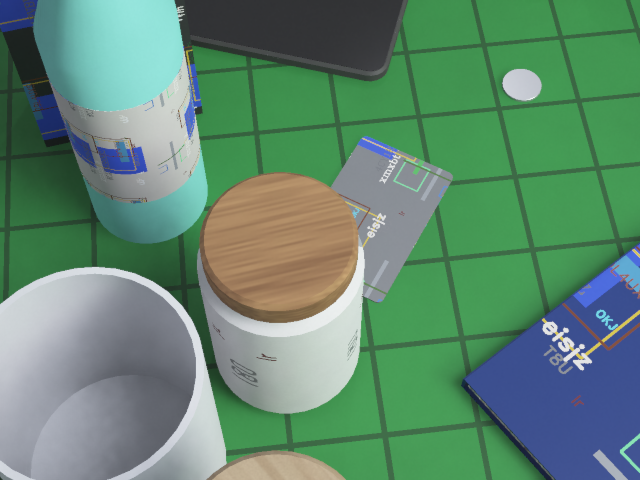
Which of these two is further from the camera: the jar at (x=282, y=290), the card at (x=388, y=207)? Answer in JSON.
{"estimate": "card"}
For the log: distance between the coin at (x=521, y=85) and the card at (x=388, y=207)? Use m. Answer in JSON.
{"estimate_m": 0.108}
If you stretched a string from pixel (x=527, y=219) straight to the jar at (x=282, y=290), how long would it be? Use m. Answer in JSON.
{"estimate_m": 0.191}
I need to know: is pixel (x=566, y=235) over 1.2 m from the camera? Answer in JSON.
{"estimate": false}
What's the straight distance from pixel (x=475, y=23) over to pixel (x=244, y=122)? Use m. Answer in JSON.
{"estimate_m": 0.146}
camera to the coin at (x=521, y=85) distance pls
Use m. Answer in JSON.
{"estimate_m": 0.629}
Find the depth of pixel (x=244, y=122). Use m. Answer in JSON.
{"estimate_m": 0.620}
